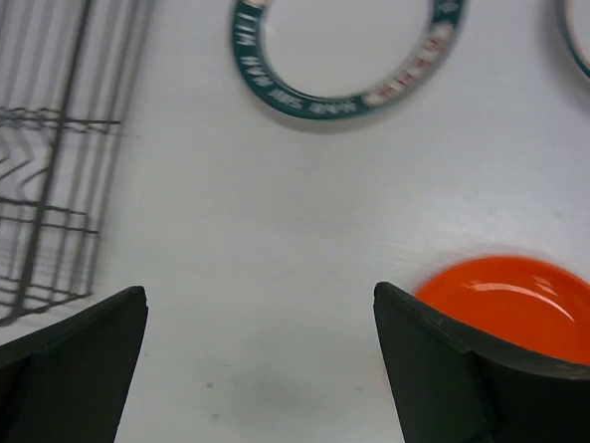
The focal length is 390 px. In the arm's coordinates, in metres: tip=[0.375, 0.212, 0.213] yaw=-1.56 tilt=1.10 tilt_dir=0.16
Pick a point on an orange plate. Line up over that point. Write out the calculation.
Orange plate: pixel (528, 303)
Where the gripper would land: (333, 308)
Error right in the picture ~ 0.142 m
Error up in the picture ~ 0.000 m
Picture right, in the arm's axes = (cos(yaw), sin(yaw)) = (cos(-1.56), sin(-1.56)) = (0.011, -1.000)
Picture up, in the arm's axes = (-sin(yaw), cos(yaw)) = (1.000, 0.011)
Move = error right * picture right + error up * picture up = 0.142 * (0.011, -1.000) + 0.000 * (1.000, 0.011) = (0.002, -0.142) m
Goal = tip + move = (0.375, 0.212) + (0.002, -0.142) = (0.377, 0.070) m
Length of the move = sqrt(0.002**2 + (-0.142)**2) = 0.142 m
Lined up before the move (within 0.02 m)? 0.142 >= 0.02, so no
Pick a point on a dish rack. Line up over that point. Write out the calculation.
Dish rack: pixel (45, 69)
Where the gripper would land: (333, 308)
Error right in the picture ~ -0.314 m
Error up in the picture ~ 0.274 m
Picture right, in the arm's axes = (cos(yaw), sin(yaw)) = (cos(-1.56), sin(-1.56)) = (0.011, -1.000)
Picture up, in the arm's axes = (-sin(yaw), cos(yaw)) = (1.000, 0.011)
Move = error right * picture right + error up * picture up = -0.314 * (0.011, -1.000) + 0.274 * (1.000, 0.011) = (0.271, 0.317) m
Goal = tip + move = (0.375, 0.212) + (0.271, 0.317) = (0.646, 0.529) m
Length of the move = sqrt(0.271**2 + 0.317**2) = 0.417 m
Lined up before the move (within 0.02 m)? 0.417 >= 0.02, so no
